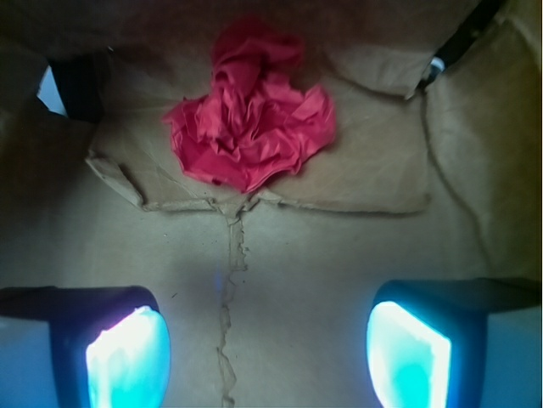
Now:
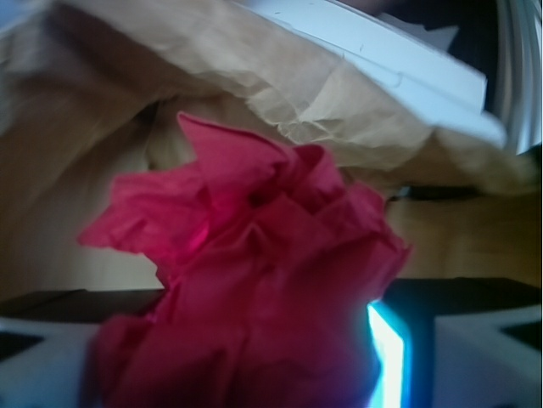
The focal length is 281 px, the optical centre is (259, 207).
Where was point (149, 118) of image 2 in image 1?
[97, 116]
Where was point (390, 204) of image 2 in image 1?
[430, 89]
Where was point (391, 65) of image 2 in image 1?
out of view
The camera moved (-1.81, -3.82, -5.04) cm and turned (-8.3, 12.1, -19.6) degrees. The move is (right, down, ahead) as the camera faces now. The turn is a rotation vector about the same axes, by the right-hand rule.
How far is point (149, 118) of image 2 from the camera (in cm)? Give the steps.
In image 1: (97, 116)
Lens distortion: too large to triangulate
Depth ~ 15.3 cm
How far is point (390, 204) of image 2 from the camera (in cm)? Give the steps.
In image 1: (430, 89)
Lens distortion: too large to triangulate
Depth ~ 16.2 cm
